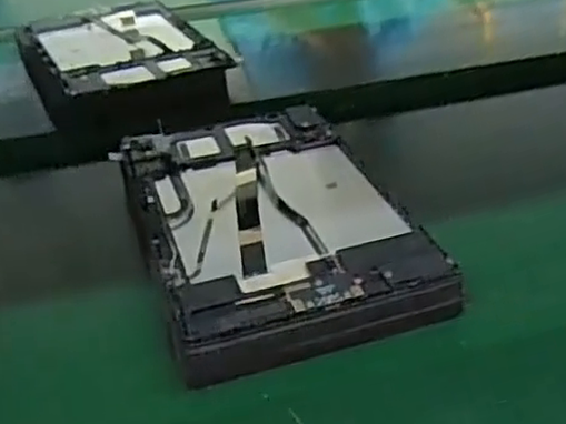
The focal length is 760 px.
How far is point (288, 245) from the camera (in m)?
0.464
